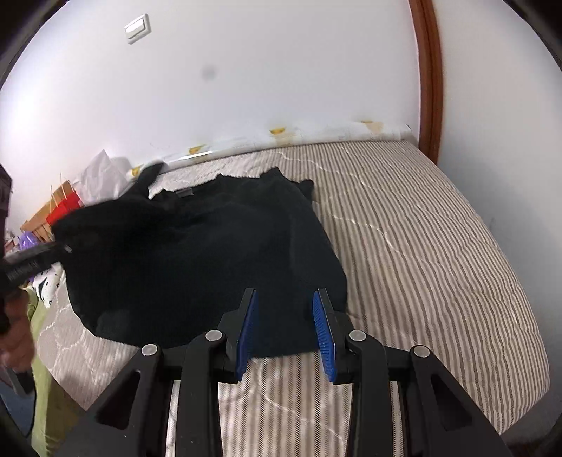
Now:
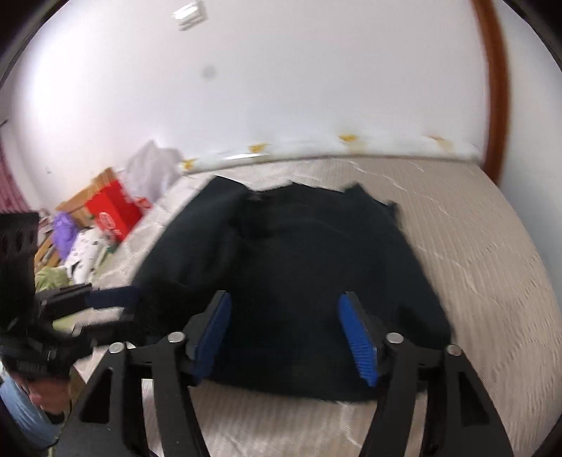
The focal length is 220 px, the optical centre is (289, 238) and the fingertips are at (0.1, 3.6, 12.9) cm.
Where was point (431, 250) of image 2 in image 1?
[348, 219]
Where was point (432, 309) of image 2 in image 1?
[337, 275]
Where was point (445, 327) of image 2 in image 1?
[343, 292]
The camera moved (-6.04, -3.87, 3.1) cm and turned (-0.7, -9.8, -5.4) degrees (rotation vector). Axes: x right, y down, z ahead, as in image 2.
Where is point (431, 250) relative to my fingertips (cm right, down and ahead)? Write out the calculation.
In image 1: (348, 219)
Lens distortion: too large to triangulate
Depth by eye: about 26.2 cm
Right of the camera: about 20.1 cm
Down from the camera: about 1.7 cm
Offset = (right, down, depth) - fingertips = (20.1, 1.7, 26.2) - (0.1, 3.6, 12.9) = (20.0, -1.9, 13.3) cm
Between the fingers? no
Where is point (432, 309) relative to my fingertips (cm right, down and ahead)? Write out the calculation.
In image 1: (337, 275)
Lens distortion: too large to triangulate
Depth by eye: about 17.3 cm
Right of the camera: about 14.0 cm
Down from the camera: about 6.9 cm
Offset = (right, down, depth) - fingertips = (14.0, 6.9, 17.3) - (0.1, 3.6, 12.9) = (13.9, 3.3, 4.4) cm
Between the fingers? no
